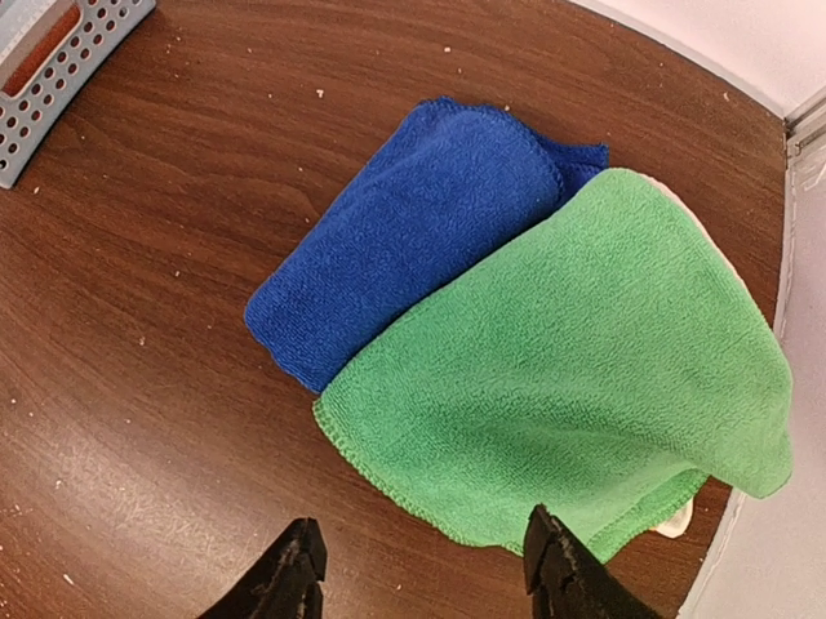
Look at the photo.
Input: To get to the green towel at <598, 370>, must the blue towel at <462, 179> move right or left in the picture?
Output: right
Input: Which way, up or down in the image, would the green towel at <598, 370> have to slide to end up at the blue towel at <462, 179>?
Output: up
